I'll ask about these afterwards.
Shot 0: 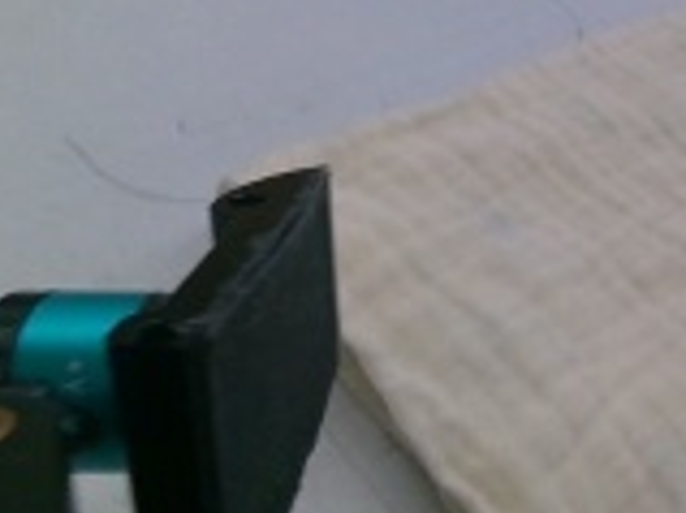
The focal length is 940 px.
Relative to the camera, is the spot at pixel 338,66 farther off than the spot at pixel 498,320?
yep

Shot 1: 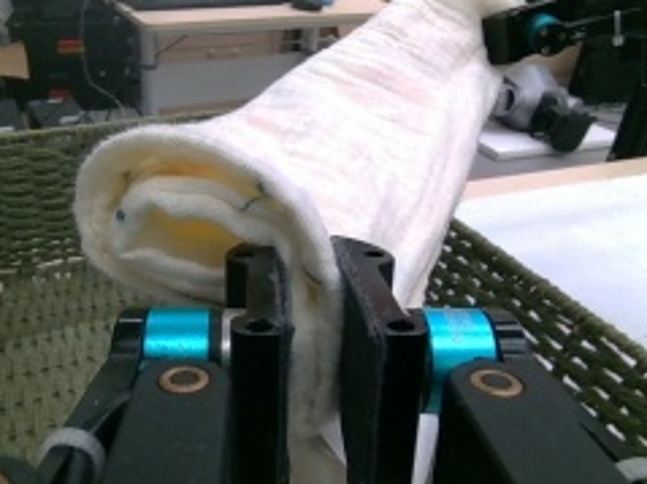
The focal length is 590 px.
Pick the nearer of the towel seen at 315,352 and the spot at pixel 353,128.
towel seen at 315,352

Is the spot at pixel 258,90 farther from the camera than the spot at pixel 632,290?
yep

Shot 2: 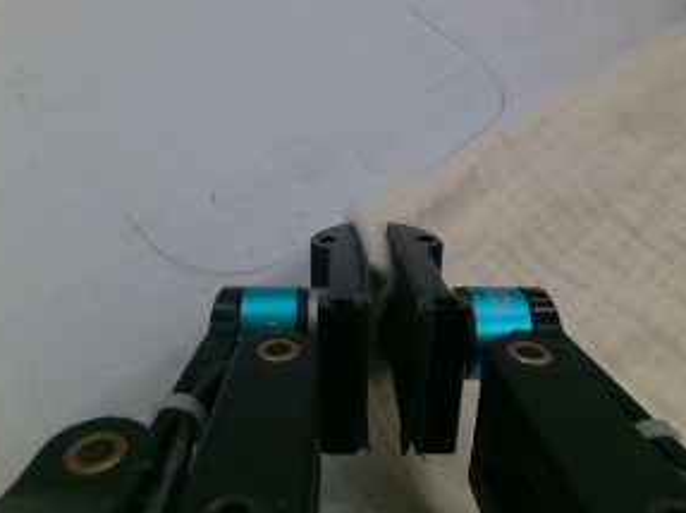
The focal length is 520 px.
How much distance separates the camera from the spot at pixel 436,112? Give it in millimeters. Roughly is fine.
185

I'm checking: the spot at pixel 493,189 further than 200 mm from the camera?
nope

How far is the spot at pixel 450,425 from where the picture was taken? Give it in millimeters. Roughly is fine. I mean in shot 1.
71

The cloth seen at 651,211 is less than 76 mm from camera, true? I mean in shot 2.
nope

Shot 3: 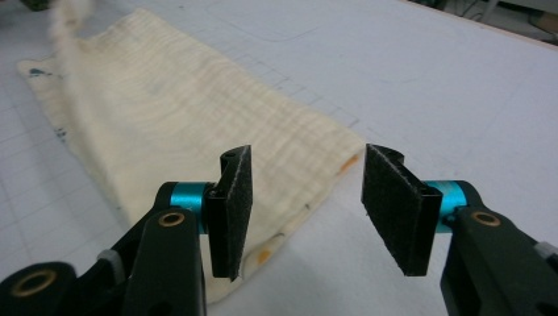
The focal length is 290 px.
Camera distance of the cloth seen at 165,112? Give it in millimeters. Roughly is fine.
224

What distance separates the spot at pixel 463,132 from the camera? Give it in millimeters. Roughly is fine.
216

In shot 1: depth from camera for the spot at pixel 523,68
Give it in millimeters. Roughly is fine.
2769

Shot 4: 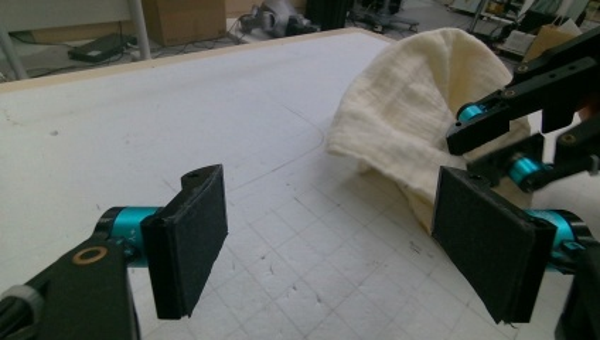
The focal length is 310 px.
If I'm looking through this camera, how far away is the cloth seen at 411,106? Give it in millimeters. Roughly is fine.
221

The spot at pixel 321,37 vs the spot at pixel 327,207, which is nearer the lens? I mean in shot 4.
spot at pixel 327,207

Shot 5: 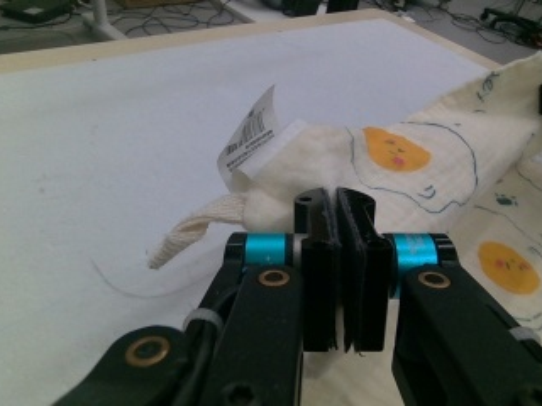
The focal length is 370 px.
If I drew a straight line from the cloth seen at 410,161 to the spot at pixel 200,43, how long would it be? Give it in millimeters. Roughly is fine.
276

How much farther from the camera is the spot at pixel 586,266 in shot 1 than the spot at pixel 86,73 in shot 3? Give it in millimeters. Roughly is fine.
284

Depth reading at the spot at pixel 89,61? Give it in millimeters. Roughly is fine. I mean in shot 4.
1805

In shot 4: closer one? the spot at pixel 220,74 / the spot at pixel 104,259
spot at pixel 104,259

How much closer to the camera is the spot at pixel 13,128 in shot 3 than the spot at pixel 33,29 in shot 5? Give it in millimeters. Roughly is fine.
1518

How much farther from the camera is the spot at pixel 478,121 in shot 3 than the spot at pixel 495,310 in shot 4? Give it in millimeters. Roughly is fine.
154

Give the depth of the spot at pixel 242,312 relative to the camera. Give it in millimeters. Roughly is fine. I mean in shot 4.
153

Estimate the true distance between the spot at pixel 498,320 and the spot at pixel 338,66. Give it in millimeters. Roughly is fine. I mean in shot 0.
96

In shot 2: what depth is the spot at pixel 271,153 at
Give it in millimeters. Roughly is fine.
162

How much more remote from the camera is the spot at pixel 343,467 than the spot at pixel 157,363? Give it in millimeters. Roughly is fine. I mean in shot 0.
93

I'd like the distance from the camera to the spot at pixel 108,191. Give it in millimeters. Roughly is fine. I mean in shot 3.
172

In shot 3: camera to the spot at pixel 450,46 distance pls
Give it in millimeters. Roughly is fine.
311

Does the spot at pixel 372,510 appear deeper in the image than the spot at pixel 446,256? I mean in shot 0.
nope

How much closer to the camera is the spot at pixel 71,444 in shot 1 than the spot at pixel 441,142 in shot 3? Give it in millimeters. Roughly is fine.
149

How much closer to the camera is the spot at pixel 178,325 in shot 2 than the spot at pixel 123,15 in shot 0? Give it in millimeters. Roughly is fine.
131

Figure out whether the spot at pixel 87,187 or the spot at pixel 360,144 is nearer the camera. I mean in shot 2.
spot at pixel 87,187

